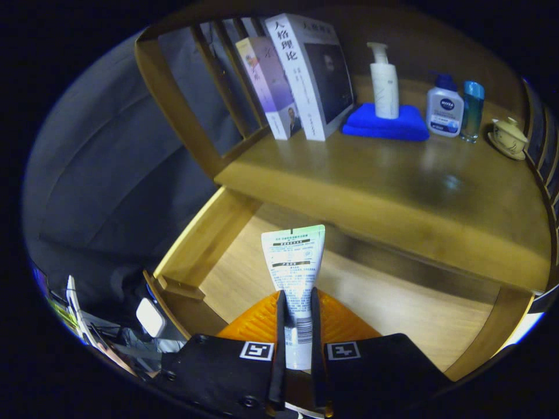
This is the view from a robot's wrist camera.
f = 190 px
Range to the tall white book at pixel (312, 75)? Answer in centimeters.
19 centimeters
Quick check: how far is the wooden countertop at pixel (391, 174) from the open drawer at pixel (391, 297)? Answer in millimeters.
181 millimeters
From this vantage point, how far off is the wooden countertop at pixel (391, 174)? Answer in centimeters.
20 centimeters
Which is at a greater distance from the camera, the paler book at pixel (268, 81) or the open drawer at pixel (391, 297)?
the paler book
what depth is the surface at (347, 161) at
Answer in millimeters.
233 millimeters
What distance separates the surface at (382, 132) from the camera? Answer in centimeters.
24 centimeters
